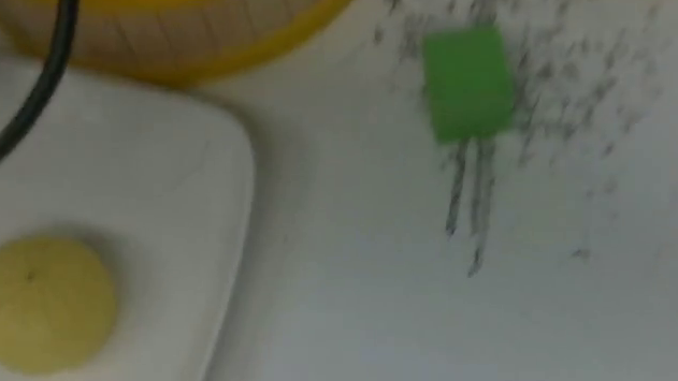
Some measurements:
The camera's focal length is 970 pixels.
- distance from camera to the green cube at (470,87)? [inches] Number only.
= 16.1
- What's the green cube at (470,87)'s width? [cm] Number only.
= 3.6
